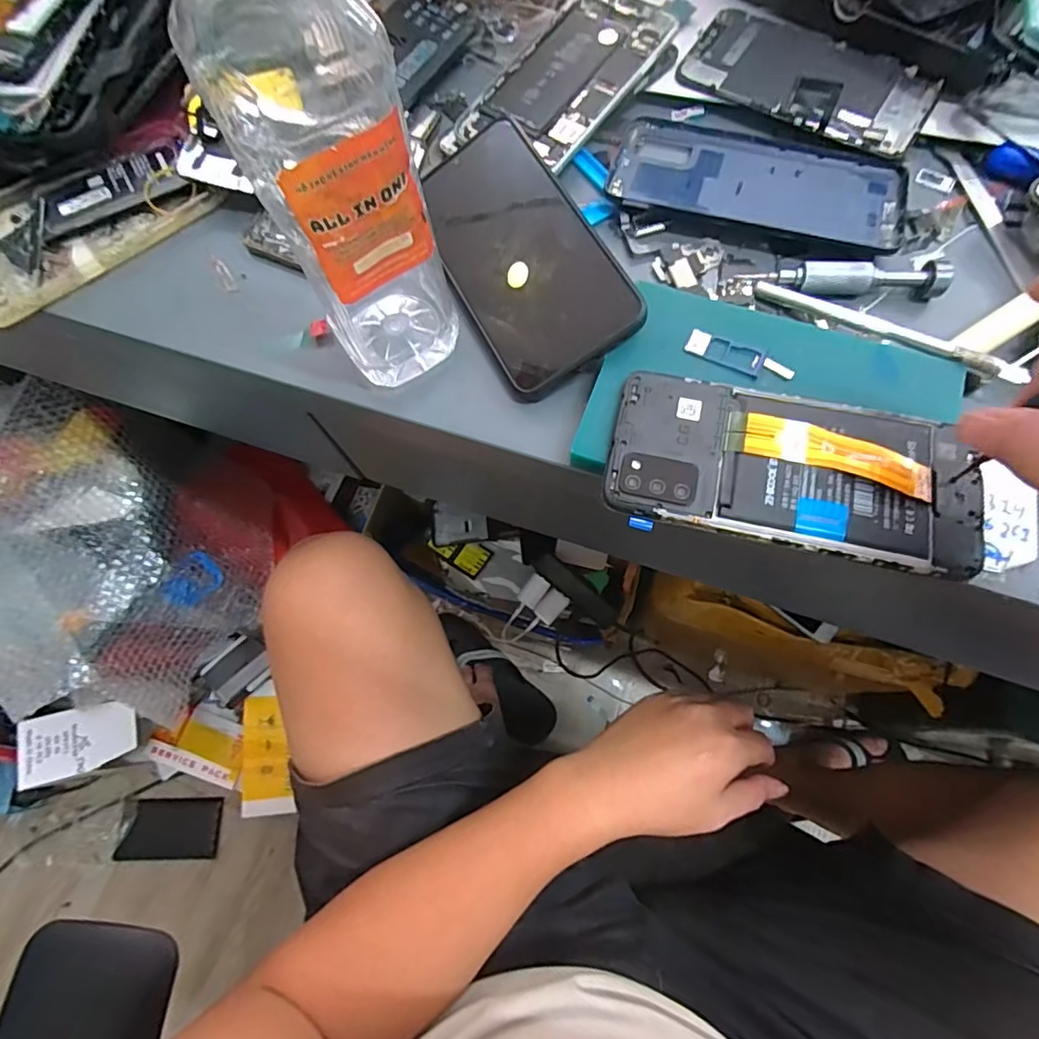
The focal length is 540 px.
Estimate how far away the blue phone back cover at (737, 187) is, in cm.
31.4
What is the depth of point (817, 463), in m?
0.237
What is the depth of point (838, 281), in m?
0.279
